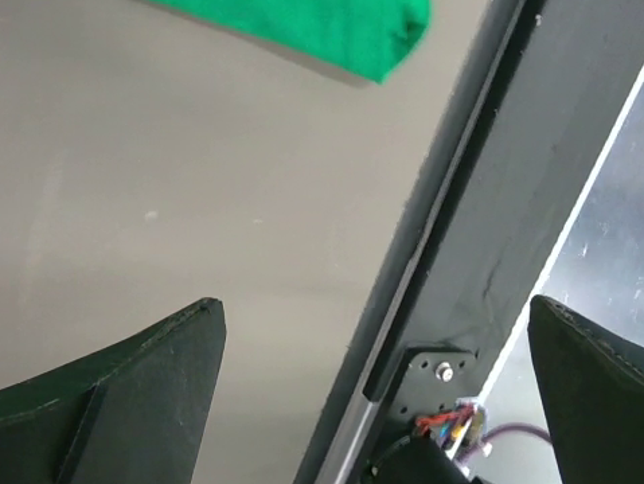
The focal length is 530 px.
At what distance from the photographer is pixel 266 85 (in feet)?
0.810

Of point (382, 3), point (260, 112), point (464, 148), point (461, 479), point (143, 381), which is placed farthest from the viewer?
point (461, 479)

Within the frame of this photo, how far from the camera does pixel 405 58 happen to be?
27.4 centimetres

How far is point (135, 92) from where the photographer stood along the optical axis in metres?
0.223

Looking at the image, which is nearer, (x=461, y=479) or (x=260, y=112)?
(x=260, y=112)

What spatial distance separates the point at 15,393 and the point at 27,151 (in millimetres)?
156

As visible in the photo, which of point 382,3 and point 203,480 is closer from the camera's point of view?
point 382,3

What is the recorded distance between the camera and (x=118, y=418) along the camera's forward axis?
0.093m

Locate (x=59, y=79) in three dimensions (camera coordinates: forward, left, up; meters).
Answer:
(0.209, 0.100, 0.062)

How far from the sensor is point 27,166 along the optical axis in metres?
0.217

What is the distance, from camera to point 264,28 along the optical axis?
0.742 feet

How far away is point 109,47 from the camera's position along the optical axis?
21.2 centimetres

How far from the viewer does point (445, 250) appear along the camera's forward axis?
0.348 meters

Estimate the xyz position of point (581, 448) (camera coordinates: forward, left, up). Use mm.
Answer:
(105, -54, -43)

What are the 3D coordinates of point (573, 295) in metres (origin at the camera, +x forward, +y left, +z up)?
(0.440, -0.220, -0.047)

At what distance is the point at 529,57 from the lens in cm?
30.9

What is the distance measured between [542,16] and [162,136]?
23.0cm

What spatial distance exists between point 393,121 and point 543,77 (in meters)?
0.113

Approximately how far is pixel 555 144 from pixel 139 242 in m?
0.274

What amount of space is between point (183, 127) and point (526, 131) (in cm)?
21.8

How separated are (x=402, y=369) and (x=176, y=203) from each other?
20.6 centimetres

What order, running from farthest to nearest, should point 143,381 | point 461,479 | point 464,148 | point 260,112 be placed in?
point 461,479 > point 464,148 > point 260,112 > point 143,381

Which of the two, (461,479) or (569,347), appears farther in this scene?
(461,479)
